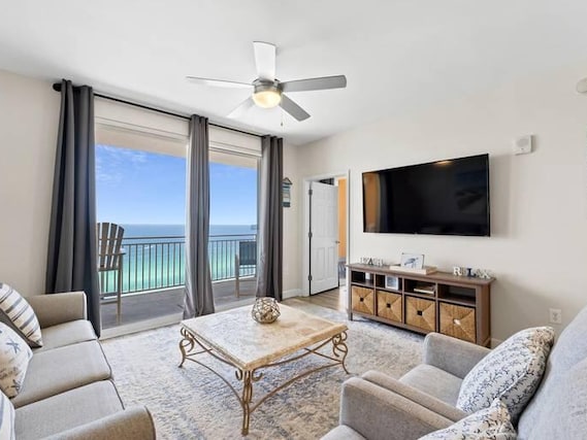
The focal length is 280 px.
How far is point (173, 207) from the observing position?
378 centimetres

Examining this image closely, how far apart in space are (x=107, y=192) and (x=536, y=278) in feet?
16.0

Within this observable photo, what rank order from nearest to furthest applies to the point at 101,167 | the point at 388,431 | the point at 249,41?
the point at 388,431, the point at 249,41, the point at 101,167

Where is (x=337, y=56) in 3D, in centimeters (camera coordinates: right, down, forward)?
(36, -136, 236)

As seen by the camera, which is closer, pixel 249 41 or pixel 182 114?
pixel 249 41

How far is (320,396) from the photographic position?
2046 millimetres

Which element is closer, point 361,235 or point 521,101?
point 521,101

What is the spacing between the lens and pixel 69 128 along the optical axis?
2.66 m

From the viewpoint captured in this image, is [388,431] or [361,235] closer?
[388,431]

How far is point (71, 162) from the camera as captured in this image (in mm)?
2650

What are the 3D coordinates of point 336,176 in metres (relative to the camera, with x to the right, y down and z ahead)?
(0.67, -0.69, 4.50)

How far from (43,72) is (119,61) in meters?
0.84

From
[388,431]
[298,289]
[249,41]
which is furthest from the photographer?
[298,289]

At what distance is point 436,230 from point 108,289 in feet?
14.1

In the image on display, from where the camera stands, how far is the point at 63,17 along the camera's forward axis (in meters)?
1.84

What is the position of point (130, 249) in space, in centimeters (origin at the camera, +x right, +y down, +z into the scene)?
(-260, 48, 435)

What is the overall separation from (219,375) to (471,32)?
10.2 ft

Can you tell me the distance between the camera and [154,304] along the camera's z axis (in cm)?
414

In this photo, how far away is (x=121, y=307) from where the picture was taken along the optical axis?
148 inches

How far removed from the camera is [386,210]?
371 centimetres

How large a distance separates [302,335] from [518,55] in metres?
2.88

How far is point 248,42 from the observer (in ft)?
7.06

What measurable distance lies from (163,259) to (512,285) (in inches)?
188
